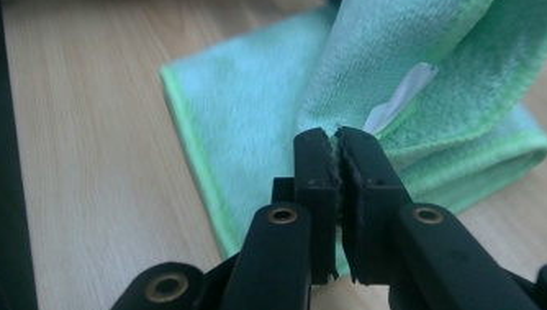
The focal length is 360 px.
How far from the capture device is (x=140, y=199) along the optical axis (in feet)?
0.528

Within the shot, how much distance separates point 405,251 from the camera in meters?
0.064

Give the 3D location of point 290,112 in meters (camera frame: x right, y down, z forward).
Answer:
(0.008, -0.019, 0.159)

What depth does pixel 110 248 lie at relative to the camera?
0.153 m

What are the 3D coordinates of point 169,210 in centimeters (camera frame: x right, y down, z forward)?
(-4.4, 2.3, 15.6)

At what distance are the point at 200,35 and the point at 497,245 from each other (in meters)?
0.178

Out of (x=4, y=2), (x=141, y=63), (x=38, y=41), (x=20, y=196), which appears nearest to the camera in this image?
(x=20, y=196)

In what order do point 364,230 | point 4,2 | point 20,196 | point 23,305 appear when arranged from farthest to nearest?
point 4,2 > point 20,196 > point 23,305 > point 364,230

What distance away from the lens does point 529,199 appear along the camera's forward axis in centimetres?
12.9

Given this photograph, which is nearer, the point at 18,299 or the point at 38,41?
the point at 18,299

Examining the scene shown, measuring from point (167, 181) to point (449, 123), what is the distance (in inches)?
4.64

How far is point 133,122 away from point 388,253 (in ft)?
0.485

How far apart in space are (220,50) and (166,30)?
0.051m

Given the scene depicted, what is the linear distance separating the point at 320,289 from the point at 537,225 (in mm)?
83

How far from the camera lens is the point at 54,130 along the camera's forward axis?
0.189 m

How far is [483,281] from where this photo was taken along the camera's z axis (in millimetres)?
51

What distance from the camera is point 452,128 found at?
0.101m

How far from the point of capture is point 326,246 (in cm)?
7.9

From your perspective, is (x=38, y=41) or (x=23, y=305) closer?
(x=23, y=305)

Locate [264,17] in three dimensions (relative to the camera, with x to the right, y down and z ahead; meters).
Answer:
(-0.005, -0.079, 0.202)

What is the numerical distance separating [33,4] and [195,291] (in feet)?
0.889

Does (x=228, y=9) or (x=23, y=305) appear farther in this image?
(x=228, y=9)

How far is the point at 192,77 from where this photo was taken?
176 millimetres
